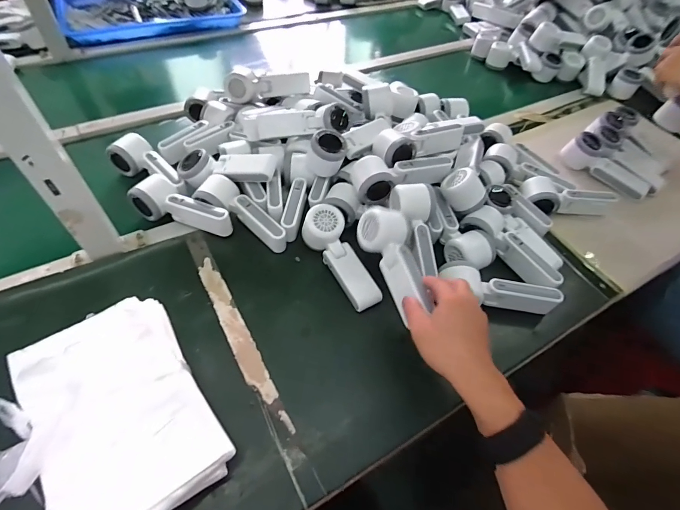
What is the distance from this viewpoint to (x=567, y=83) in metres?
0.95

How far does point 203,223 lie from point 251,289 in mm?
132

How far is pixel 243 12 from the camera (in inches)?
41.34

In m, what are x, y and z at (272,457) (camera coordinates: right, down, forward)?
(-0.072, 0.217, 0.393)

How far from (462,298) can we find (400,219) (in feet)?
0.46

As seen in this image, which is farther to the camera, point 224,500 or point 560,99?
point 560,99

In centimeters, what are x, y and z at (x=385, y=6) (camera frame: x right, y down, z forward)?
(15.5, -84.0, 123.2)

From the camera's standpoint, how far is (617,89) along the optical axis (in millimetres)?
918

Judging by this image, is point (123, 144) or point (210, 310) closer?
point (210, 310)

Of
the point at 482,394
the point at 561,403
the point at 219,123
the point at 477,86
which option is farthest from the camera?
the point at 477,86

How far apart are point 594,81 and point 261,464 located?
3.584 ft

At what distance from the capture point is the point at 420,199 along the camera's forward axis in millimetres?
519

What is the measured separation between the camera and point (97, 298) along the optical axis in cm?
47.8

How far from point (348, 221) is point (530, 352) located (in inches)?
12.42

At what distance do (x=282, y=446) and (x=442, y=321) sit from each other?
0.22 meters

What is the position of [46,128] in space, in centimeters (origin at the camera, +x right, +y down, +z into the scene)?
(-31.4, -13.5, 39.0)

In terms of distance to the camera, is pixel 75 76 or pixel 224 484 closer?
pixel 224 484

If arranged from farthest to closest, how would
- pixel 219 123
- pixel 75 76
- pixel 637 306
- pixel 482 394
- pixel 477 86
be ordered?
pixel 477 86
pixel 75 76
pixel 637 306
pixel 219 123
pixel 482 394

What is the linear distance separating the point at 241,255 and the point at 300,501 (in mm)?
327

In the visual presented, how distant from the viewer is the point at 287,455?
0.39 meters

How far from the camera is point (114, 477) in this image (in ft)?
1.09

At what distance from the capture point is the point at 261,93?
722 millimetres

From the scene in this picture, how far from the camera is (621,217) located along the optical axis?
0.66 m
